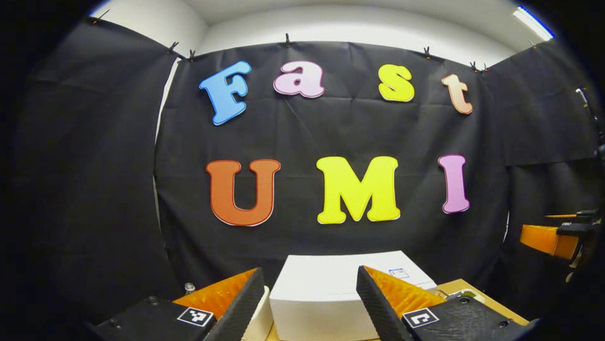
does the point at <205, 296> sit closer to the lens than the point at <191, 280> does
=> yes
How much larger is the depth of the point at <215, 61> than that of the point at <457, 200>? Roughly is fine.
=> Around 13 cm, I think.
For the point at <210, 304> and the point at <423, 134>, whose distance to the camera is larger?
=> The point at <423, 134> is farther.
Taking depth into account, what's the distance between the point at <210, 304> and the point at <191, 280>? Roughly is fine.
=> ~88 cm
